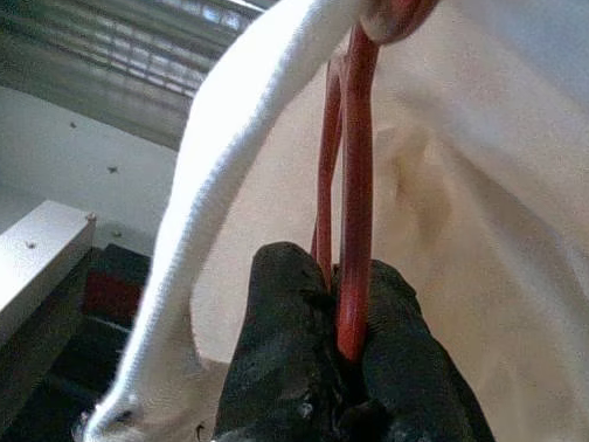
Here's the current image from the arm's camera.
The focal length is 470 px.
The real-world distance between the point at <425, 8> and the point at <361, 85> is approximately 0.6 in.
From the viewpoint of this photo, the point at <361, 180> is 2.6 in away.
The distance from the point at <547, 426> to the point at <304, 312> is 6.5 in.
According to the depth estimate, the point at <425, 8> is 2.3 in from the camera.
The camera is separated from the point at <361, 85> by 2.8 in.
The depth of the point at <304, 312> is 2.6 in.
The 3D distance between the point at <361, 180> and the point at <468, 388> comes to 1.3 in.
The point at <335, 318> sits 2.6 in from the camera.
